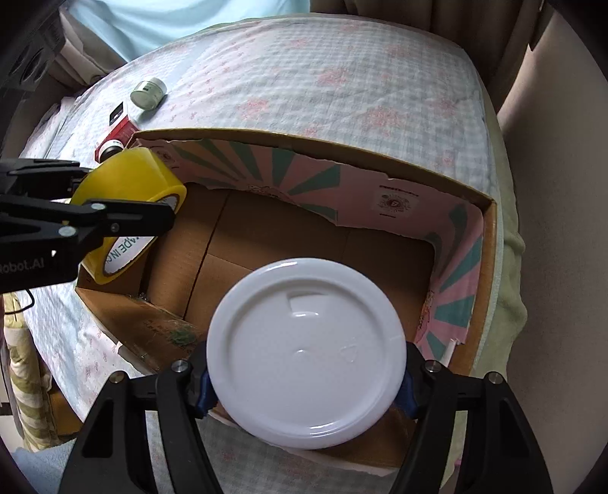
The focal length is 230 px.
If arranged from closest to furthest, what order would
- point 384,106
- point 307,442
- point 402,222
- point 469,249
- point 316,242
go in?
point 307,442 < point 469,249 < point 402,222 < point 316,242 < point 384,106

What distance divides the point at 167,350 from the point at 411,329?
0.643 ft

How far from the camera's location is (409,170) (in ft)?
0.38

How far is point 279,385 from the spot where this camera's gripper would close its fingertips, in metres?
0.06

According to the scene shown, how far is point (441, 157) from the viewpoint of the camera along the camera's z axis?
0.21 m

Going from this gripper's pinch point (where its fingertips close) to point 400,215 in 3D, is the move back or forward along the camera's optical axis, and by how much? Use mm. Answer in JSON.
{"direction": "forward", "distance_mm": 33}

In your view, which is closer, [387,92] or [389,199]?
[389,199]

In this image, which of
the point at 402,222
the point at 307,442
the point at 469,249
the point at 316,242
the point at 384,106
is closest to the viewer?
the point at 307,442

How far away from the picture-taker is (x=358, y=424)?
0.202ft

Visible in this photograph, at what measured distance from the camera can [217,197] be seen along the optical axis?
0.24 m

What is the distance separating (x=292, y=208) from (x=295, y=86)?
20.1cm

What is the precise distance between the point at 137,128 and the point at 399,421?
0.55m

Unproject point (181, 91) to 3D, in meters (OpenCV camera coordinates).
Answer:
(-0.234, -0.319, 0.310)

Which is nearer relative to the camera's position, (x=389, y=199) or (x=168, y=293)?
(x=389, y=199)

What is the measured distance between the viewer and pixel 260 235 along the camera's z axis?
0.22 m

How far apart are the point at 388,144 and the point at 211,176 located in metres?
0.19

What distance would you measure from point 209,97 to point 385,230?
13.41 inches

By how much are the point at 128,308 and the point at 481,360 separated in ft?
1.16

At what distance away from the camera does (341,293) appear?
7.6cm

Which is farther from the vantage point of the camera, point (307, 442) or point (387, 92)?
point (387, 92)

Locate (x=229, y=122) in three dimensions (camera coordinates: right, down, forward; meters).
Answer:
(-0.102, -0.187, 0.266)

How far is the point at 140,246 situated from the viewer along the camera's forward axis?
163 mm

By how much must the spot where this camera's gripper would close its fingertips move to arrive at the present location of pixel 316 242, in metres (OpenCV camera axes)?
(0.010, -0.052, 0.083)

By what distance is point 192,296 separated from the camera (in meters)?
0.22

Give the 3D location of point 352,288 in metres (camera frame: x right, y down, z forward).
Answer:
(0.016, 0.009, 0.074)

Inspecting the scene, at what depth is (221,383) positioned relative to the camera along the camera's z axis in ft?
0.22

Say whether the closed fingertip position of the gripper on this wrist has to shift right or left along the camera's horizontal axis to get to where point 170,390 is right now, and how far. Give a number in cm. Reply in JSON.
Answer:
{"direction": "left", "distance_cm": 4.5}
